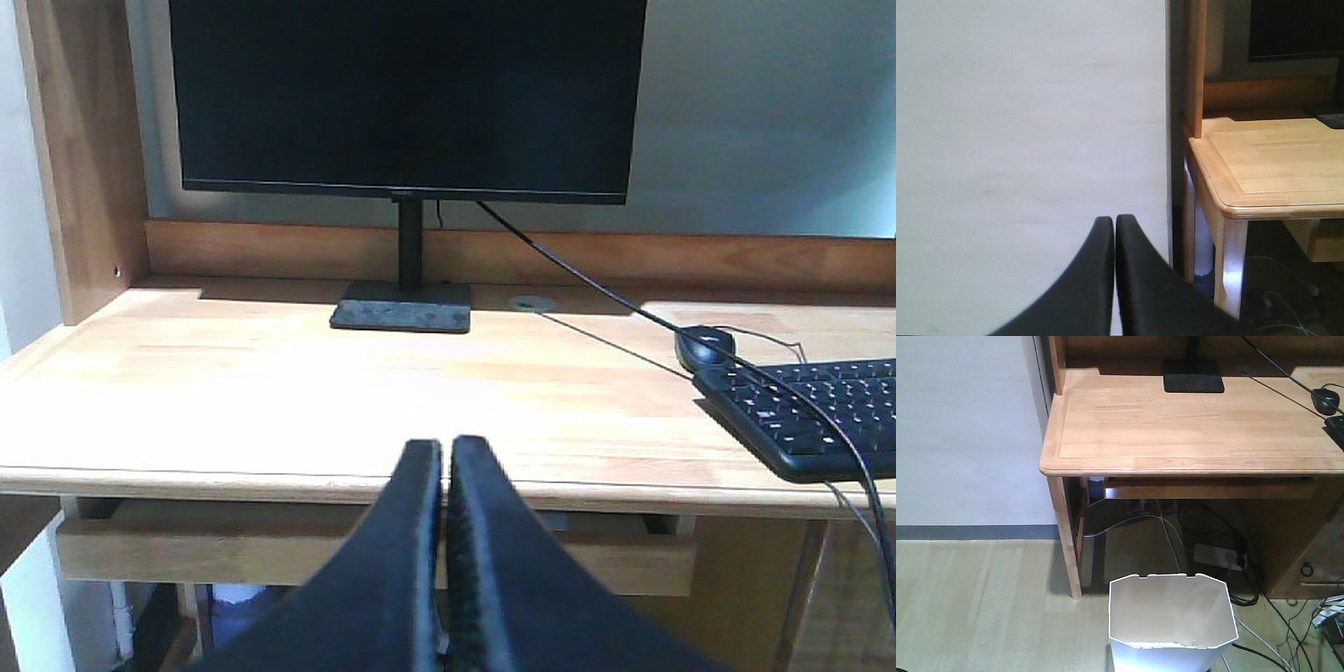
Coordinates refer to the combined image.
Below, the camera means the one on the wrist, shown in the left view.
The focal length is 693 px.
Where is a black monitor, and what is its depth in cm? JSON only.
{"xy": [406, 99], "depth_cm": 80.6}
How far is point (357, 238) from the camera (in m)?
0.990
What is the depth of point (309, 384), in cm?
68.9
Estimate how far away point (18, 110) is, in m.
0.764
